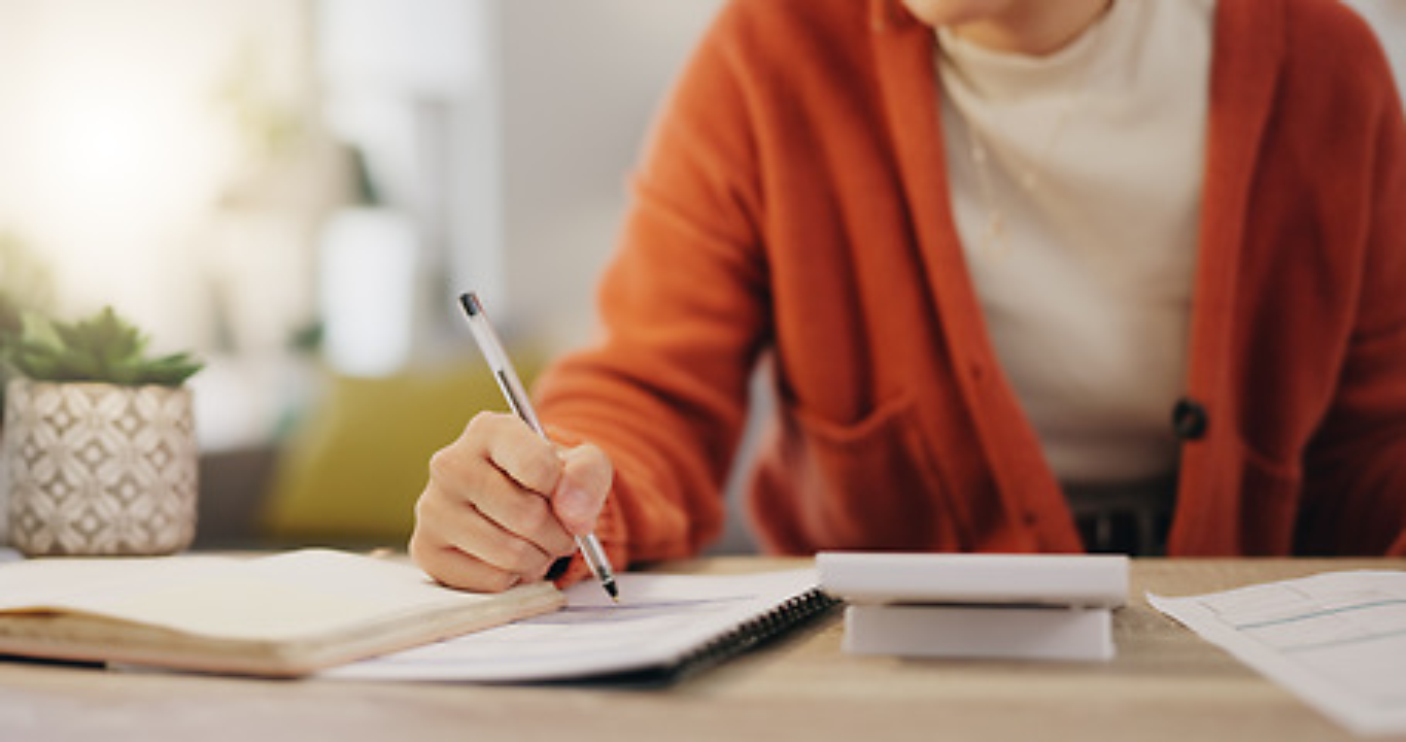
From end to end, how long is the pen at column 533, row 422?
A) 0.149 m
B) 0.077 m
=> A
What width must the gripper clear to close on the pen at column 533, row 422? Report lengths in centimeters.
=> 0.7 cm
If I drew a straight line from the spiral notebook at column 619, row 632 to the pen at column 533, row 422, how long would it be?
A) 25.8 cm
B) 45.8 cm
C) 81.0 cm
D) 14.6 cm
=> D
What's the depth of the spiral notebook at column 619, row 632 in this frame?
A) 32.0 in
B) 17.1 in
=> A
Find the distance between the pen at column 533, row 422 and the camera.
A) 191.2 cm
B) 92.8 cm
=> B
